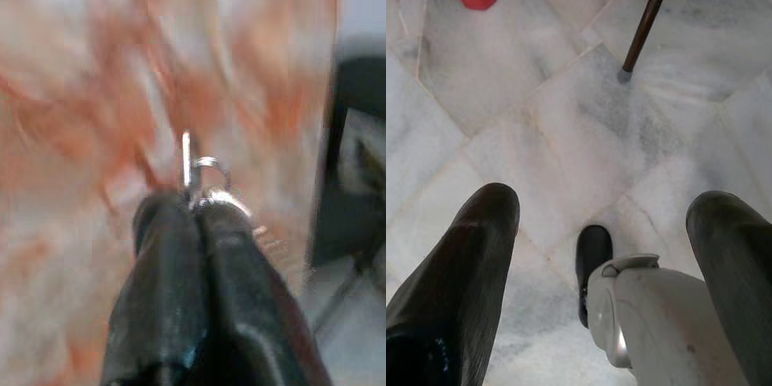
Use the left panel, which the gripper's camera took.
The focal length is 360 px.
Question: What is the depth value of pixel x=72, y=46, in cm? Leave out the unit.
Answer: 18.9

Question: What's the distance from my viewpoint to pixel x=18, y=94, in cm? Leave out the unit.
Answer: 18.5

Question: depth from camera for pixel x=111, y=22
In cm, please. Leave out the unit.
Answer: 19.5

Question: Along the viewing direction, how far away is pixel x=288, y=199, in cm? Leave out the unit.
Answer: 33.4

